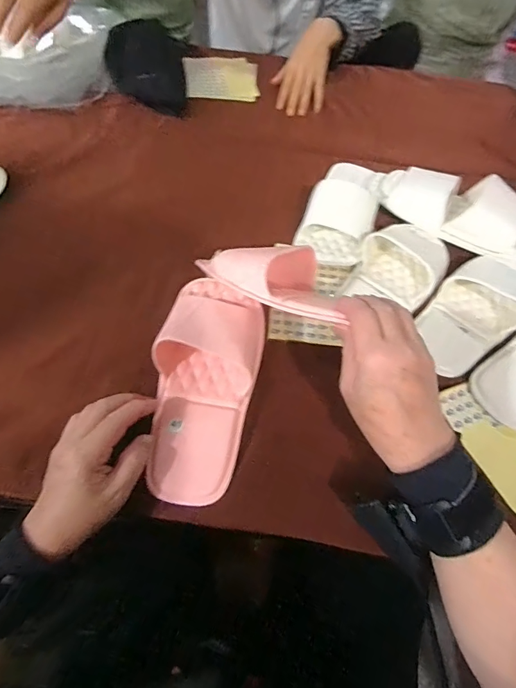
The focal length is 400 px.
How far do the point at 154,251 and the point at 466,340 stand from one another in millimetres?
403

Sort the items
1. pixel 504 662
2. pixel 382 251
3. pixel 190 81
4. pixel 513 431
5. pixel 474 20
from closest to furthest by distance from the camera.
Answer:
pixel 504 662 → pixel 513 431 → pixel 382 251 → pixel 190 81 → pixel 474 20

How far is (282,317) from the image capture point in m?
0.480

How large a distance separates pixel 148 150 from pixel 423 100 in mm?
576

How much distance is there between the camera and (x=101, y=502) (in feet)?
1.031

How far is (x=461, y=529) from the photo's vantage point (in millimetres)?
277

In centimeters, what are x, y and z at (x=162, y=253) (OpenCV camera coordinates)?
(-12.5, -11.9, 51.9)

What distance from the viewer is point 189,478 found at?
359 millimetres

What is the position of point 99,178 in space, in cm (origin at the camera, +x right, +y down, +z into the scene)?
(-24.2, -25.3, 60.7)

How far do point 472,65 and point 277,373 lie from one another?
8.465ft

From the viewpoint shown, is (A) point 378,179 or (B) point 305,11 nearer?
(A) point 378,179

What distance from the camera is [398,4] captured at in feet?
6.938

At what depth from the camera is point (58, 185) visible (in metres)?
0.593

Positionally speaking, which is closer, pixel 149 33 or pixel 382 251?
pixel 382 251

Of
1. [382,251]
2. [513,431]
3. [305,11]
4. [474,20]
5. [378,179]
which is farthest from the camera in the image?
[474,20]

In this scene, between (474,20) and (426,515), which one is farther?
(474,20)

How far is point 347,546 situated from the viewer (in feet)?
1.158

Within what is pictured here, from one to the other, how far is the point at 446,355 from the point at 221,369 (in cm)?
25.7

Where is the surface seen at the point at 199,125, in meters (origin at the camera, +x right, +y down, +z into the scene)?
(-0.103, -0.388, 0.705)

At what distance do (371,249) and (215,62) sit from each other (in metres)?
0.585

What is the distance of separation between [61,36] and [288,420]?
33.18 inches

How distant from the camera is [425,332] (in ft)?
1.542

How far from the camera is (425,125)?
786 mm
